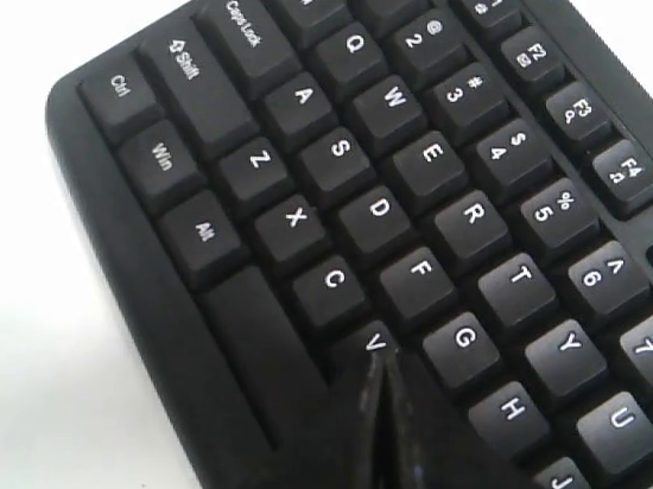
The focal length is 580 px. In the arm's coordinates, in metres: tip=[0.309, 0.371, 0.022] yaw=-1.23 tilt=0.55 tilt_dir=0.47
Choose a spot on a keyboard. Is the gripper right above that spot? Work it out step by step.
Keyboard: pixel (314, 184)
Where the gripper would land: (385, 419)
Gap right in the image ≈ -0.019 m
Gap up in the image ≈ 0.058 m
Image right, in the arm's axes = (cos(yaw), sin(yaw)) = (cos(-1.23), sin(-1.23)) = (0.334, -0.942)
Image up, in the arm's axes = (-sin(yaw), cos(yaw)) = (0.942, 0.334)
Move = gap right * image right + gap up * image up = -0.019 * (0.334, -0.942) + 0.058 * (0.942, 0.334) = (0.048, 0.037) m
Goal = tip + move = (0.309, 0.371) + (0.048, 0.037) = (0.357, 0.408) m
Length of the move = sqrt(0.048^2 + 0.037^2) = 0.061 m
Lined up (within 0.02 m)? 0.061 >= 0.02, so no
